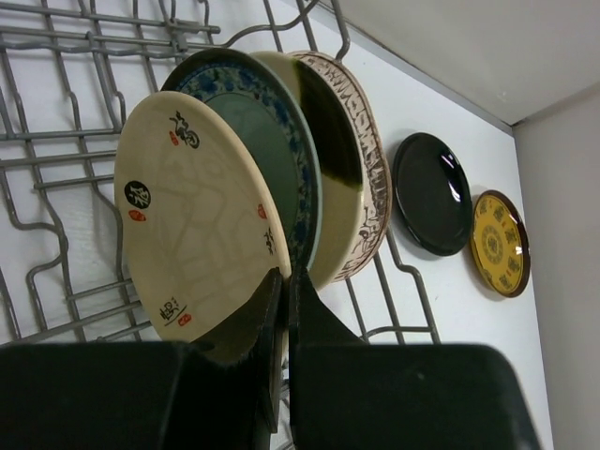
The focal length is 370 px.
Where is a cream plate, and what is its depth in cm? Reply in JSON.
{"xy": [202, 232], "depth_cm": 19.2}
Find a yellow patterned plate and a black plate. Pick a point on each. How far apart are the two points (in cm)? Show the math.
Yellow patterned plate: at (499, 238), depth ≈ 52.4 cm
Black plate: at (429, 180), depth ≈ 44.1 cm
Difference across the image ≈ 14.7 cm
Depth difference = 52.4 - 44.1 = 8.3 cm
Total distance = sqrt(difference across the image^2 + depth difference^2) = sqrt(14.7^2 + 8.3^2) = 16.9 cm
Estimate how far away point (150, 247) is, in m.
0.227
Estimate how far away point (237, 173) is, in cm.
15.7
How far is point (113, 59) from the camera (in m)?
0.262
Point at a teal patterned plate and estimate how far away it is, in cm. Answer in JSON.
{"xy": [226, 79], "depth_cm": 19.8}
